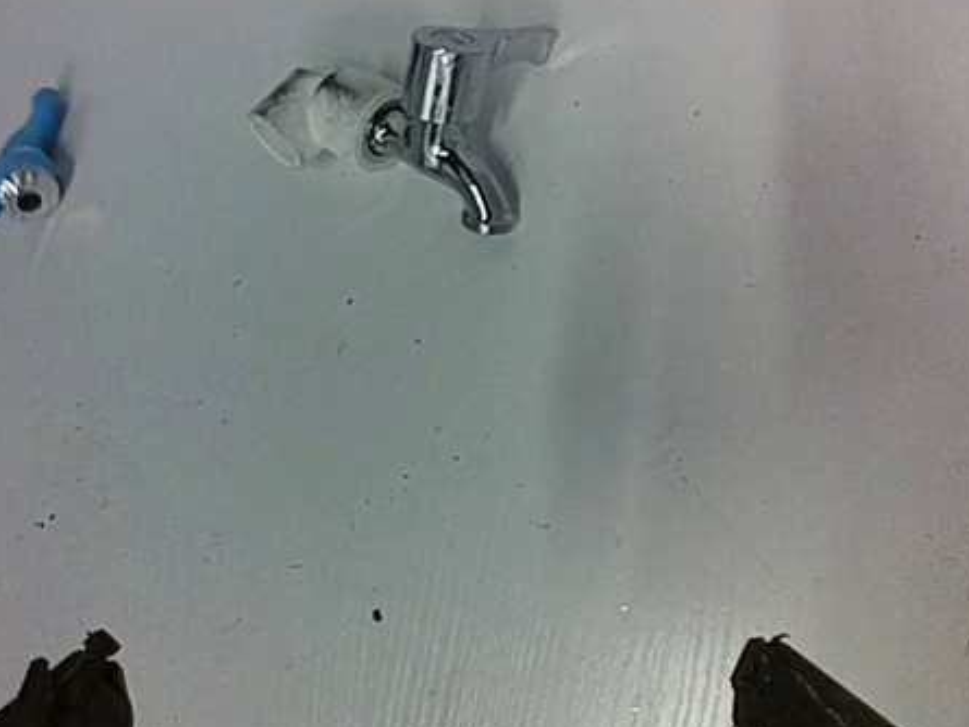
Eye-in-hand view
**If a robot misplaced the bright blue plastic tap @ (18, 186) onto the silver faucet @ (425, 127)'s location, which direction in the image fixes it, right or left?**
left

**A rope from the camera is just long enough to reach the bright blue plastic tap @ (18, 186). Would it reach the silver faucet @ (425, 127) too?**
yes

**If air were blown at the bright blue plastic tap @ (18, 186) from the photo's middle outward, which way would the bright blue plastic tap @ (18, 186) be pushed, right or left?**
left

